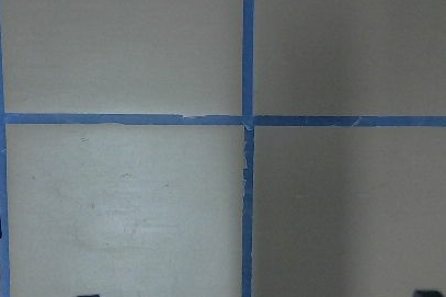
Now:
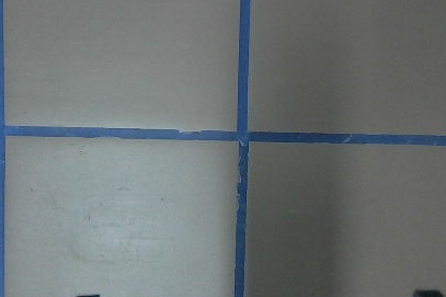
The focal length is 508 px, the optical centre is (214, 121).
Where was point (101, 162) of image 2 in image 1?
[103, 149]
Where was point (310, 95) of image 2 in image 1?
[317, 77]
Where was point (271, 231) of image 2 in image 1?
[278, 217]
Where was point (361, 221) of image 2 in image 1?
[371, 206]
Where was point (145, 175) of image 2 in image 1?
[148, 162]
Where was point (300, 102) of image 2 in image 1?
[307, 84]
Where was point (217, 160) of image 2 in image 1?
[222, 145]
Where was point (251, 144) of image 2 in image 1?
[256, 128]
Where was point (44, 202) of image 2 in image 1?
[47, 190]
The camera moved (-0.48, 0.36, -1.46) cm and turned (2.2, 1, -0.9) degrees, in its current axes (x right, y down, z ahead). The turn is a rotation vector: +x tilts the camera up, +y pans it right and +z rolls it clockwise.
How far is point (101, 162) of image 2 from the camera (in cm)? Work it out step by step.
Match in image 1: (103, 149)
Lens distortion: small
Corrected for the turn = (103, 149) rotated by (-2.2, -1, 0.9) degrees = (93, 167)
Shift in x = 93 − 101 = -8 px, too small to triangulate
Depth ≈ 50.3 cm
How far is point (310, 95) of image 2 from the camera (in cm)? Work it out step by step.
Match in image 1: (317, 77)
Lens distortion: small
Corrected for the turn = (317, 77) rotated by (-2.2, -1, 0.9) degrees = (308, 98)
Shift in y = 98 − 95 = 3 px, too small to triangulate
Depth ≈ 50.0 cm
